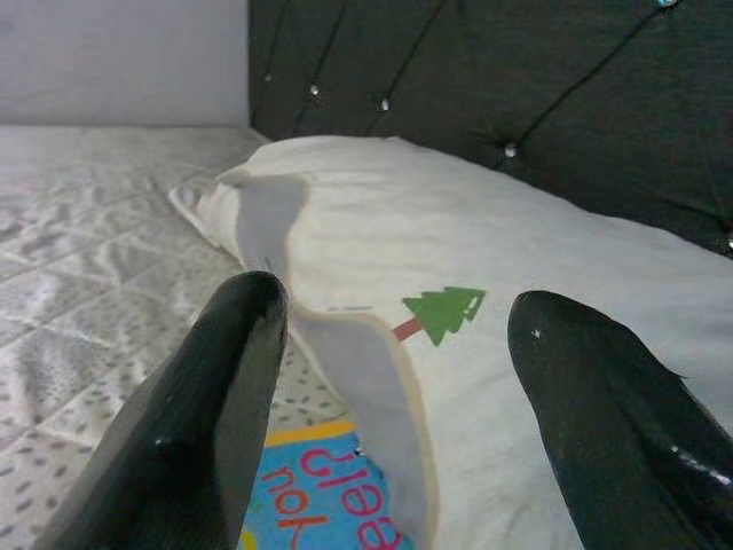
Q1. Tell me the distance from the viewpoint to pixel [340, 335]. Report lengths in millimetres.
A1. 319 mm

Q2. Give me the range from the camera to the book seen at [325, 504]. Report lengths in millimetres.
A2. 303 mm

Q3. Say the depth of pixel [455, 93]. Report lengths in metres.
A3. 0.642 m

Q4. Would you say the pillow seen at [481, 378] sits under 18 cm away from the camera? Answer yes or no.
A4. no

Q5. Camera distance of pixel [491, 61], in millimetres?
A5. 584 mm

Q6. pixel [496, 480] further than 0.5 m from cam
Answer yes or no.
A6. no

